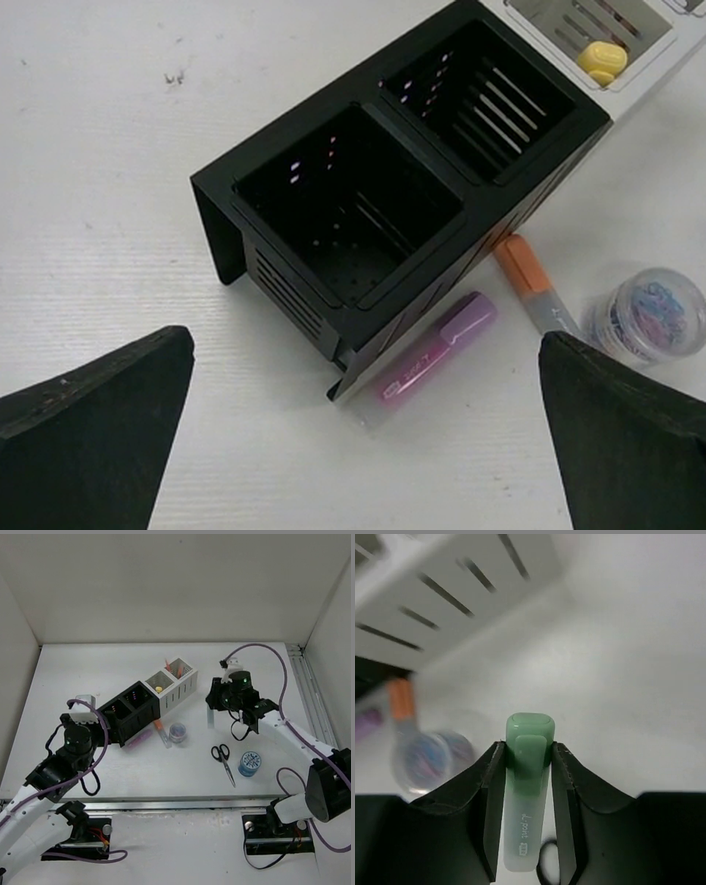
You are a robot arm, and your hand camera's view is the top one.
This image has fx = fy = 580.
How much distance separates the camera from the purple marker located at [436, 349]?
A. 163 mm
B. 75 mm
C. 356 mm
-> C. 356 mm
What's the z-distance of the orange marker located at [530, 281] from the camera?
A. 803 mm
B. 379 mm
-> B. 379 mm
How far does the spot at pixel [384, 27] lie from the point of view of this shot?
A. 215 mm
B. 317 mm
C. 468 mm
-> C. 468 mm
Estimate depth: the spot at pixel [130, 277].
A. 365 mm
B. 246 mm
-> A. 365 mm
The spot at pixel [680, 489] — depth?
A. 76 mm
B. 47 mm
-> A. 76 mm
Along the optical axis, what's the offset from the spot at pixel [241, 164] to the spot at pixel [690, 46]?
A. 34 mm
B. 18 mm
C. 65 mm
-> C. 65 mm
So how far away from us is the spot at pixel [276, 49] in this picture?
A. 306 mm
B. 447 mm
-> B. 447 mm
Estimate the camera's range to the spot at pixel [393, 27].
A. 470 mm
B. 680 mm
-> A. 470 mm
